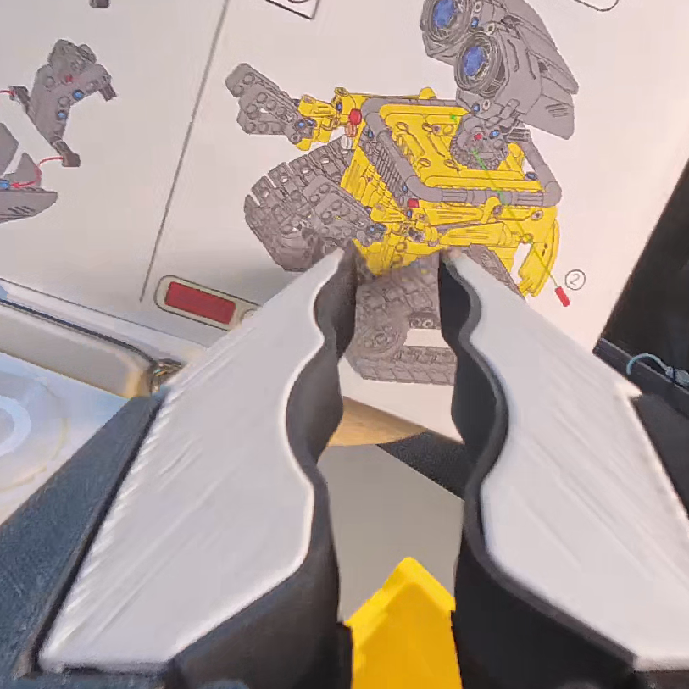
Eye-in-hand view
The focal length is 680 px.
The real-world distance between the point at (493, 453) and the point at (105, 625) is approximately 0.05 m.
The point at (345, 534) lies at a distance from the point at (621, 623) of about 0.28 m.
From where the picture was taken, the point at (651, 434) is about 0.09 m away.
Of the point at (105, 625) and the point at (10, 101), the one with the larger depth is the point at (10, 101).
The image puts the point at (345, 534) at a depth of 0.34 m.
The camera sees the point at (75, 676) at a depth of 0.07 m.
